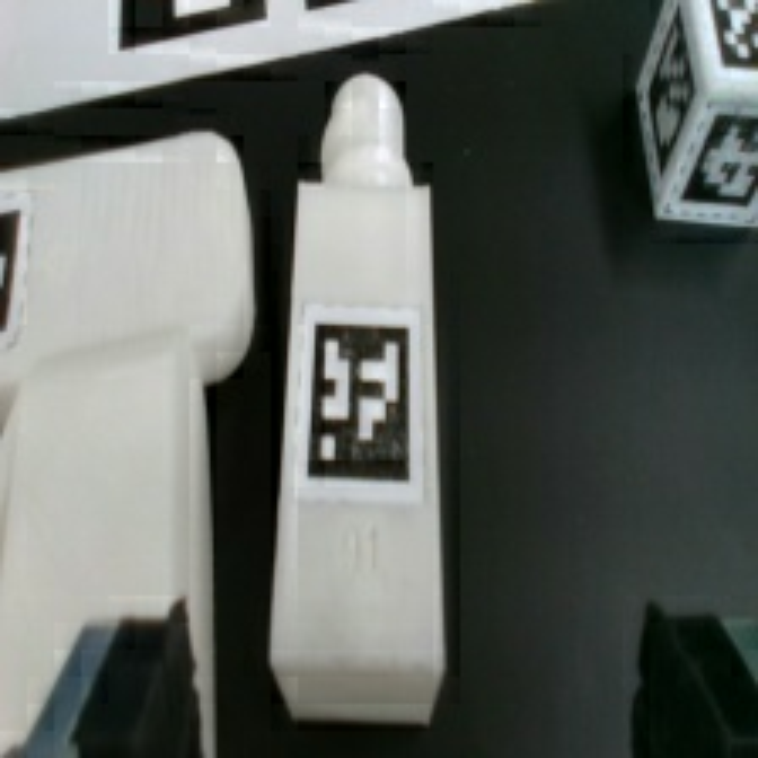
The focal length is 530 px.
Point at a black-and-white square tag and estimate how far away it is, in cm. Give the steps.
Position in the image: (360, 431)
Endpoints: (304, 400), (419, 405)
Size in the image = sqrt((419 - 304)^2 + (405 - 400)^2) = 115 px
Physical size: about 2.2 cm
Distance = focal length * physical size / size in the image = 530 * 2.2 / 115 = 10.1 cm
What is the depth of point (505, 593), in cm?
12.6
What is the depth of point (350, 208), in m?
0.118
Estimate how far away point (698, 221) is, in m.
0.157
